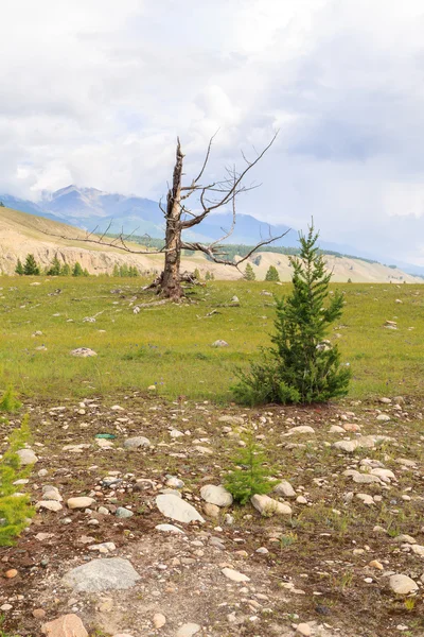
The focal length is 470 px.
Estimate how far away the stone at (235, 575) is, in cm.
461.7
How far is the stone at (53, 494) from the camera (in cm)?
600.2
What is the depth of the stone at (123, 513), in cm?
566.8
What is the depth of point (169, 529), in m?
5.422
